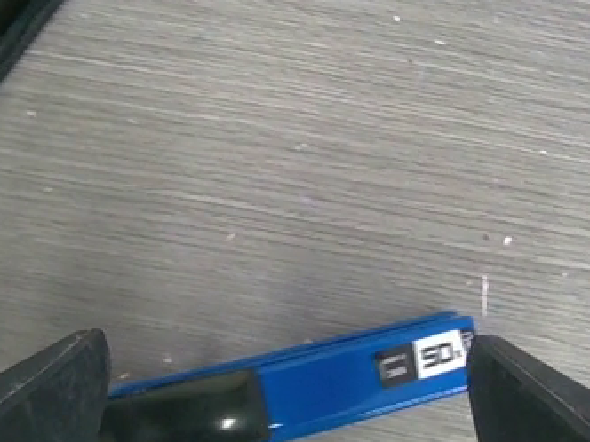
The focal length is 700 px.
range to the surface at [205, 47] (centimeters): 30.9
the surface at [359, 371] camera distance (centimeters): 23.3
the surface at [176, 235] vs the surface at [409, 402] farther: surface at [176, 235]
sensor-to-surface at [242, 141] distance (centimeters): 29.9
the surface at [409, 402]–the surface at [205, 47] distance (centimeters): 17.5
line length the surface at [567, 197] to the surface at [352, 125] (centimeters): 9.4
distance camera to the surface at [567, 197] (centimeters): 29.0
